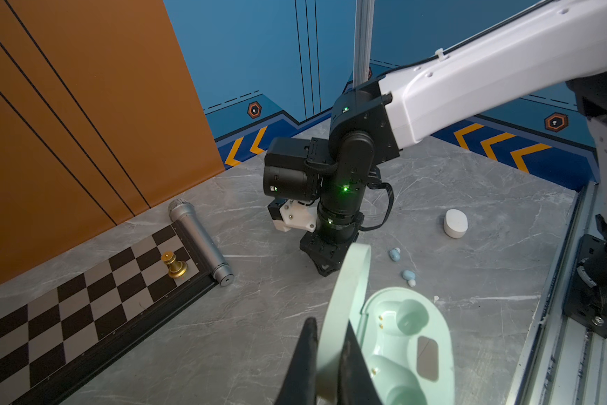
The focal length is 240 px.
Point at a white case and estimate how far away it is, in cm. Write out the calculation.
Position in the image: (455, 223)
Endpoints: (455, 209), (455, 238)
Size in pixels = 238 - 209 = 29 px
Actual size ≈ 6.0 cm
Distance = focal length × actual size / size in pixels = 240 × 6.0 / 29 = 49.7 cm
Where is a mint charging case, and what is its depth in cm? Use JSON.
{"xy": [410, 339], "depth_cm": 9.8}
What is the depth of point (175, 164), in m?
0.589
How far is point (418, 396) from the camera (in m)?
0.087
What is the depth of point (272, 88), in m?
0.690
